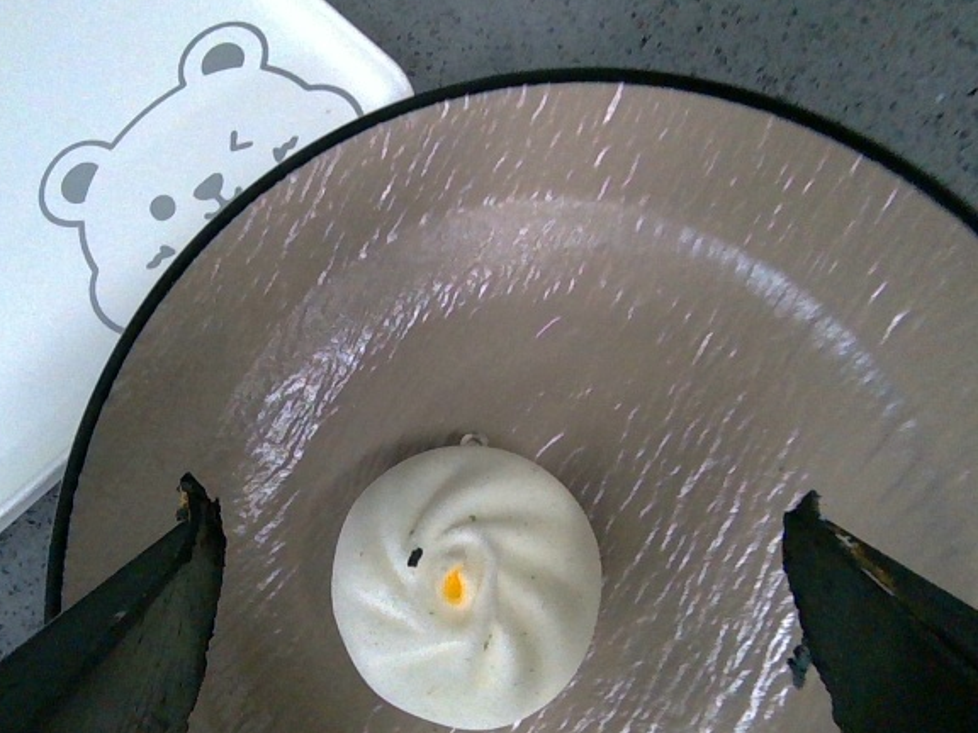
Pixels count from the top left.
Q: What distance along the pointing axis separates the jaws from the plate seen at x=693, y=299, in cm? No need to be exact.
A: 7
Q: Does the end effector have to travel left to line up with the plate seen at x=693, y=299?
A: no
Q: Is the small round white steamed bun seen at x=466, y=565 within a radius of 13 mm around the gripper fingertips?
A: no
